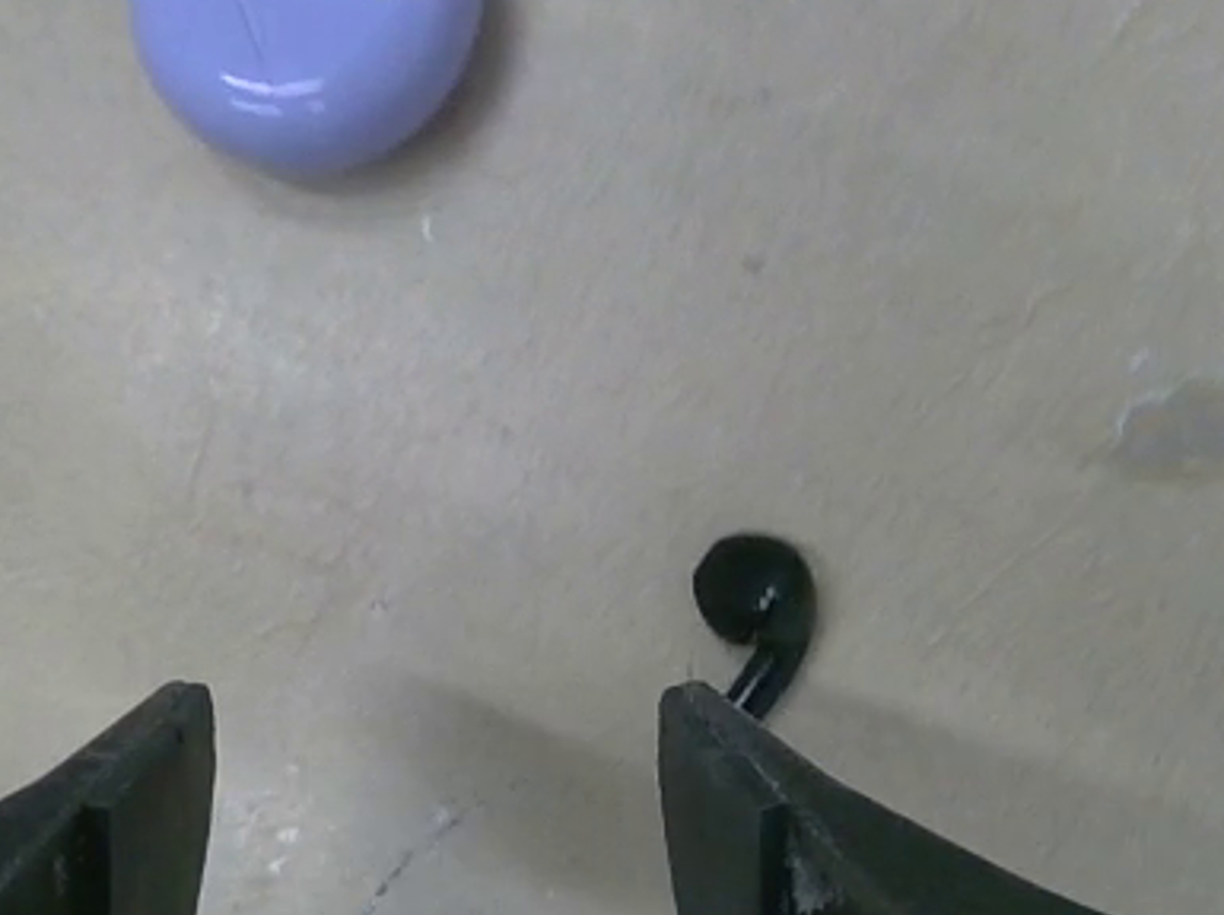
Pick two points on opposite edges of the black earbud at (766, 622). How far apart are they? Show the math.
Physical size ≈ 2.2 cm
Edge pixels: (734, 534), (788, 683)
Apparent size = √((788 − 734)² + (683 − 534)²) = 158 px
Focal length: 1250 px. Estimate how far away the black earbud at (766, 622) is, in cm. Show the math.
Depth = focal length × physical size ÷ apparent size = 1250 × 2.2 ÷ 158 = 17.4 cm
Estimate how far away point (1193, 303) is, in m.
0.159
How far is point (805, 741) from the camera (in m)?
0.174
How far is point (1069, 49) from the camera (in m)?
0.161
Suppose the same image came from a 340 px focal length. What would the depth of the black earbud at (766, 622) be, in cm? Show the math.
Depth = focal length × physical size ÷ apparent size = 340 × 2.2 ÷ 158 = 4.7 cm
